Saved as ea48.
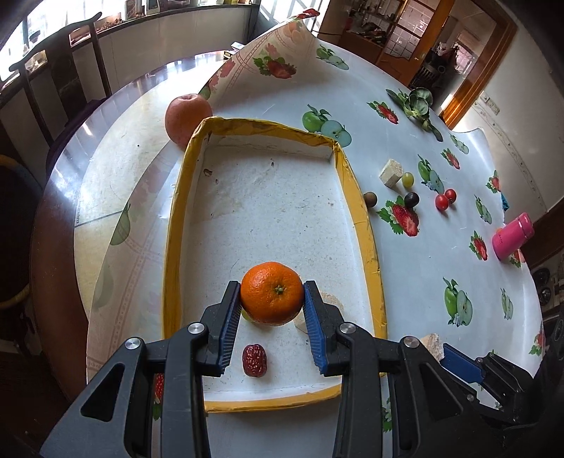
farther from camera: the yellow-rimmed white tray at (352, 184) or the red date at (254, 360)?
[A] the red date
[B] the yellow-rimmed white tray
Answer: [B] the yellow-rimmed white tray
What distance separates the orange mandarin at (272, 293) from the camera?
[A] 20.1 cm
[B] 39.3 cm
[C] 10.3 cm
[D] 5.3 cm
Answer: [C] 10.3 cm
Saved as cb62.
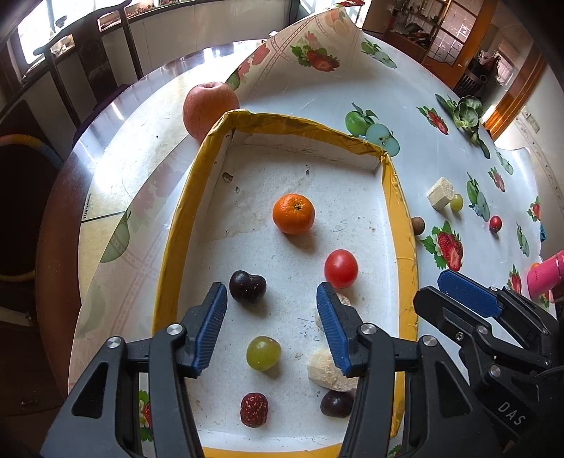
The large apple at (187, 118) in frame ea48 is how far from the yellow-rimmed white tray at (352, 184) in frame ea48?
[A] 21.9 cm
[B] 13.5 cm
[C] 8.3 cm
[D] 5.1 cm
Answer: [A] 21.9 cm
